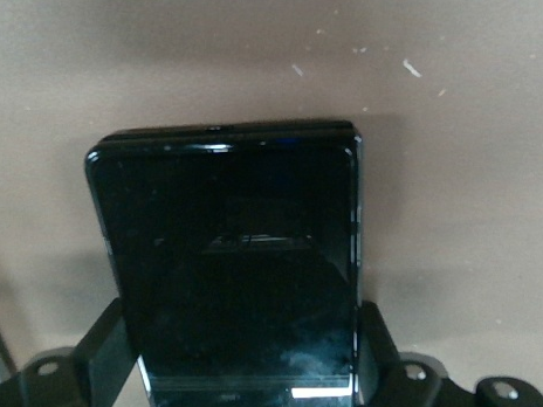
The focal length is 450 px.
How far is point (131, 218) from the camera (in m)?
0.122
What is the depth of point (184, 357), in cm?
14.0
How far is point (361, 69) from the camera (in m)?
0.115
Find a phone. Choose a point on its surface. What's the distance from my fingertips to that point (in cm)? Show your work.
Where the fingertips would meet: at (249, 318), depth ~ 16.4 cm
Phone: at (231, 222), depth ~ 12.1 cm
Ahead = object depth - fingertip depth = 12.1 - 16.4 = -4.3 cm
Right of the fingertips ~ -0.2 cm
Down from the fingertips ~ -4.1 cm
Distance = sqrt(ahead**2 + right**2 + down**2) = sqrt((-4.3)**2 + (-0.2)**2 + (-4.1)**2) = 5.9 cm
